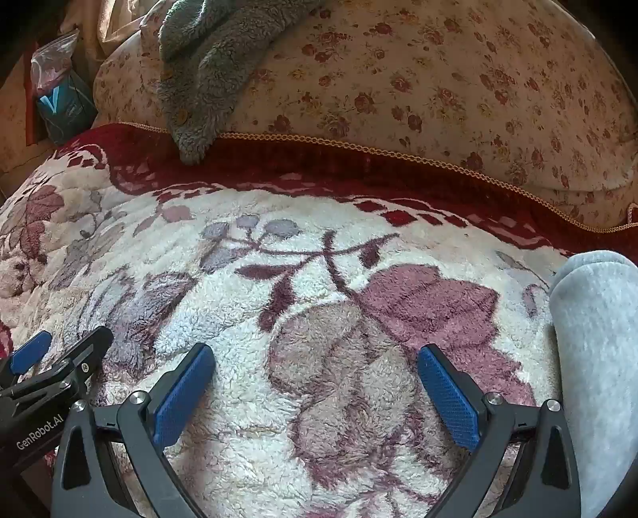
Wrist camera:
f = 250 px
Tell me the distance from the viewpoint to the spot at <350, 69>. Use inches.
It's about 9.3 in away.

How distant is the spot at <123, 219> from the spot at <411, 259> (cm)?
32.9 cm or so.

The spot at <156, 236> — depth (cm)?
Estimated at 18.8 cm.

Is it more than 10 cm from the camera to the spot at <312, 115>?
yes

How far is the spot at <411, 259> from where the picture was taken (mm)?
Depth: 154 mm.

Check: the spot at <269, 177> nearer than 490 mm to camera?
yes

